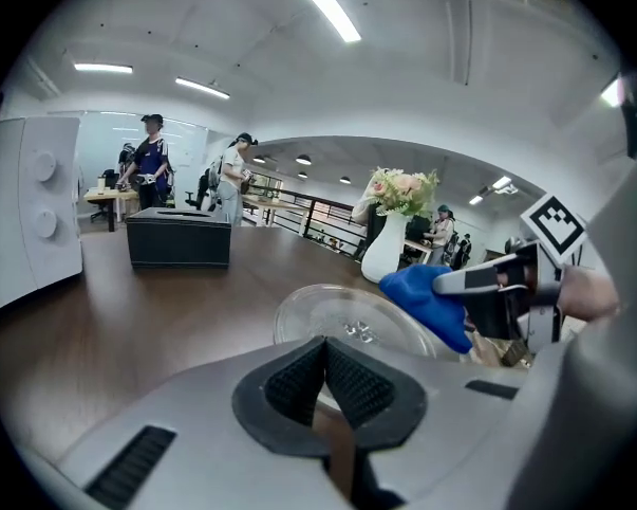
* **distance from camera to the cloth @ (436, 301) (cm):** 16.4
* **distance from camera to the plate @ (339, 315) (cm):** 25.7
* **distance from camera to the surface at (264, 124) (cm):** 342.7
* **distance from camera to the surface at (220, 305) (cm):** 21.5
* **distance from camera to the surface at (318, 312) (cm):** 25.1
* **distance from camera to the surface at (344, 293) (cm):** 32.6
